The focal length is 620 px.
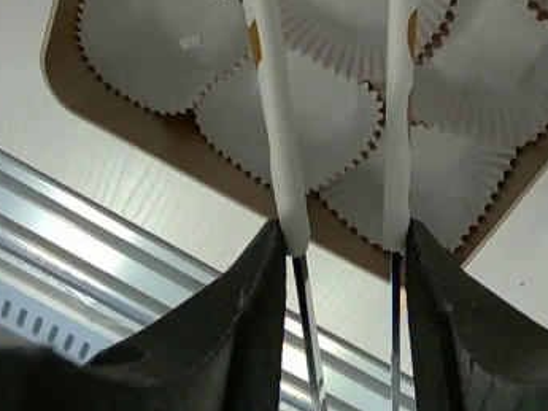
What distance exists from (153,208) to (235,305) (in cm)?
25.6

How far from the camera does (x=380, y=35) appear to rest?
0.808ft

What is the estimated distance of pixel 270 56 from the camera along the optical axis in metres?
0.121

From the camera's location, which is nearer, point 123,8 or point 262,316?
point 262,316

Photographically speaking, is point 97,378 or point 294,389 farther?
point 294,389

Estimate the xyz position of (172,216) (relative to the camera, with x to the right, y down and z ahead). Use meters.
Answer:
(-0.053, 0.005, 0.345)

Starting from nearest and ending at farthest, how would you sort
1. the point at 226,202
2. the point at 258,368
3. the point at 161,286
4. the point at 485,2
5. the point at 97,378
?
the point at 97,378 < the point at 258,368 < the point at 485,2 < the point at 226,202 < the point at 161,286

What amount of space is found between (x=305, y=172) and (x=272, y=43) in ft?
0.501

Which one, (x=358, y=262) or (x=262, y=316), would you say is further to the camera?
(x=358, y=262)

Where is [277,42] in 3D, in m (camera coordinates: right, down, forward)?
(0.001, -0.032, 0.121)

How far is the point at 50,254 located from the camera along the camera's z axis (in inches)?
15.21

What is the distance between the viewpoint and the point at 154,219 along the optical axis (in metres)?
0.350

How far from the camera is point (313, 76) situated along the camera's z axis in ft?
0.797

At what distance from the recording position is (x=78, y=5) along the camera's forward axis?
0.811ft

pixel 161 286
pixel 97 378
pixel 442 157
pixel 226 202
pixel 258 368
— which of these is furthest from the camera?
pixel 161 286

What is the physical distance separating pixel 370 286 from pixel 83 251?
0.548ft

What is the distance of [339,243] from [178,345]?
0.182 metres

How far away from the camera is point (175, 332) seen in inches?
3.45

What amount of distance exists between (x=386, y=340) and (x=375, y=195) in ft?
0.376

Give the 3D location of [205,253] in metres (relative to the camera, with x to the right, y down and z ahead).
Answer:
(-0.036, 0.025, 0.352)

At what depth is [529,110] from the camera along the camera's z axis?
0.741ft

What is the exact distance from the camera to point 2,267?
0.400 metres

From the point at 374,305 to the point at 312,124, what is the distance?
124mm
